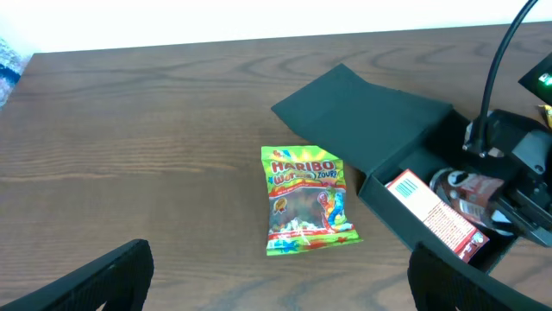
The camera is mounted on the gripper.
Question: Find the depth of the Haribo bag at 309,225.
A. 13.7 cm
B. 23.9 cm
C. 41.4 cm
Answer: C.

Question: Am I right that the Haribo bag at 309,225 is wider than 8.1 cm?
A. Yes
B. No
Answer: A.

